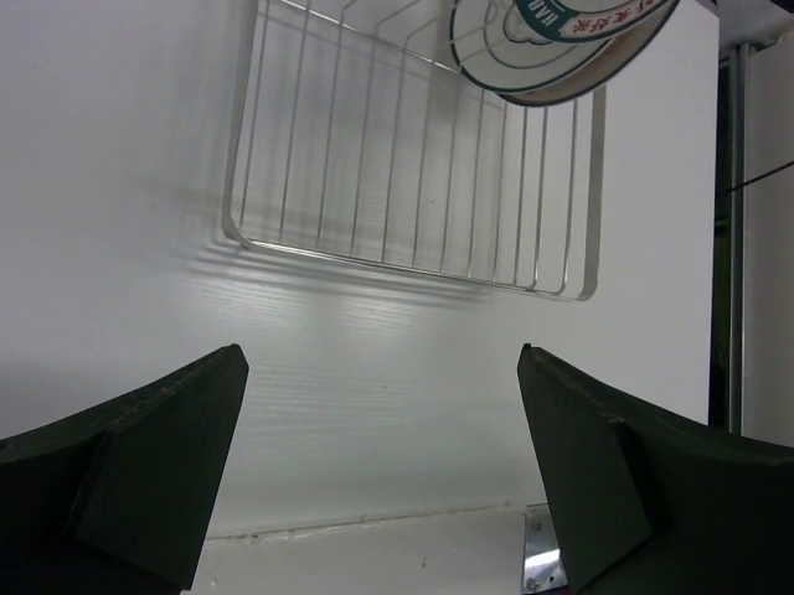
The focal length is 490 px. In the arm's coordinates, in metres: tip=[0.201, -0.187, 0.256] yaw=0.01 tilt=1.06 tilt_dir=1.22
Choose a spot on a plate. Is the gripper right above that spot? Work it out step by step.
Plate: pixel (500, 55)
Spot straight below the gripper: (216, 348)
Offset right in the image ~ 0.234 m
Offset up in the image ~ 0.268 m
Image right, in the arm's axes = (cos(yaw), sin(yaw)) = (cos(0.01), sin(0.01)) = (1.000, 0.010)
Image up, in the arm's axes = (-sin(yaw), cos(yaw)) = (-0.010, 1.000)
Move = offset right * image right + offset up * image up = 0.234 * (1.000, 0.010) + 0.268 * (-0.010, 1.000) = (0.231, 0.270) m
New position = tip + move = (0.201, -0.187) + (0.231, 0.270) = (0.432, 0.083) m
Distance to move = sqrt(0.231**2 + 0.270**2) = 0.355 m
Lined up (within 0.02 m)? 0.355 >= 0.02, so no
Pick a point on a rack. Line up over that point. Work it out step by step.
Rack: pixel (374, 160)
Spot straight below the gripper: (216, 348)
Offset right in the image ~ 0.132 m
Offset up in the image ~ 0.167 m
Image right, in the arm's axes = (cos(yaw), sin(yaw)) = (cos(0.01), sin(0.01)) = (1.000, 0.010)
Image up, in the arm's axes = (-sin(yaw), cos(yaw)) = (-0.010, 1.000)
Move = offset right * image right + offset up * image up = 0.132 * (1.000, 0.010) + 0.167 * (-0.010, 1.000) = (0.130, 0.168) m
New position = tip + move = (0.201, -0.187) + (0.130, 0.168) = (0.331, -0.019) m
Distance to move = sqrt(0.130**2 + 0.168**2) = 0.212 m
Lined up before the move (within 0.02 m)? 0.212 >= 0.02, so no
